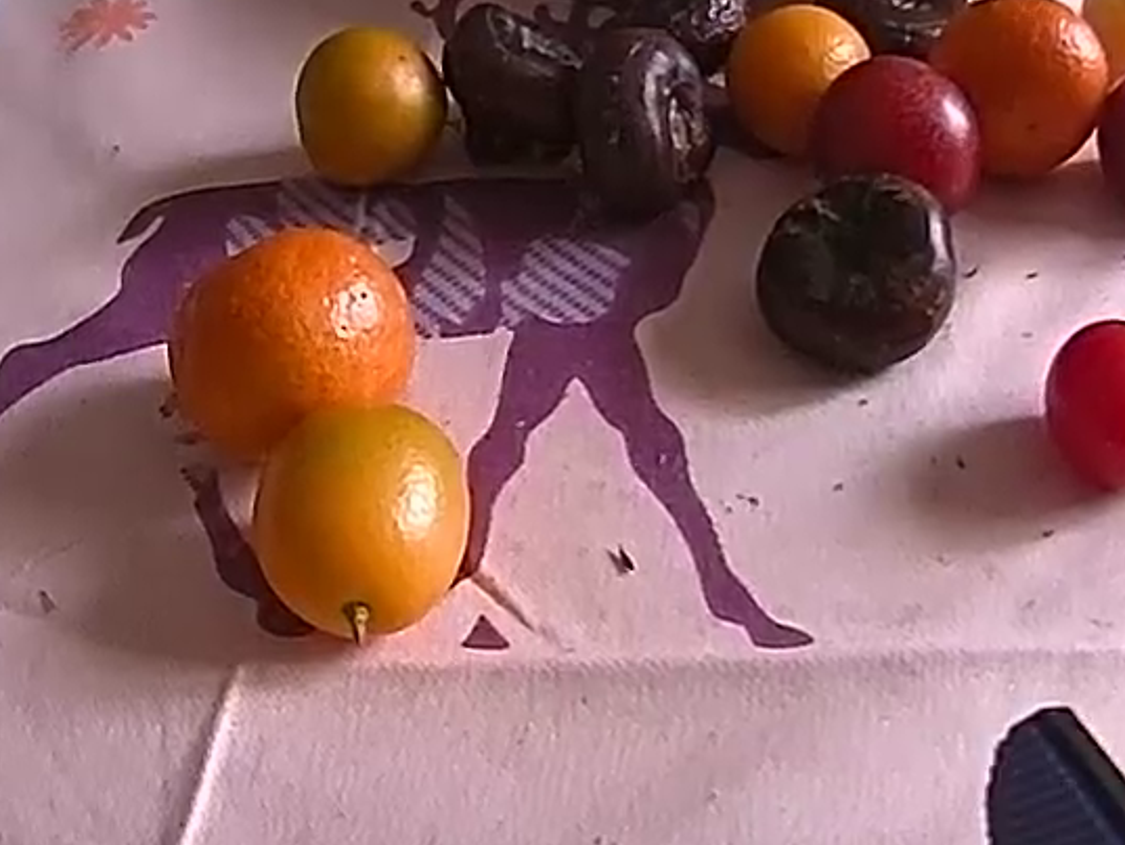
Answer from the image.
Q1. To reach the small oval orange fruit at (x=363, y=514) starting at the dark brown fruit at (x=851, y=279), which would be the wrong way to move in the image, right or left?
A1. right

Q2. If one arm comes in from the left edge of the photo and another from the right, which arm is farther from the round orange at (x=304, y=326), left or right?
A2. right

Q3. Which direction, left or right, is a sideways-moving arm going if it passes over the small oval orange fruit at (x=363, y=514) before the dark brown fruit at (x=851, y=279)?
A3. right

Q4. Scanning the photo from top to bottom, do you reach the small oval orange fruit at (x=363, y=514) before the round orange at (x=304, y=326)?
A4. no

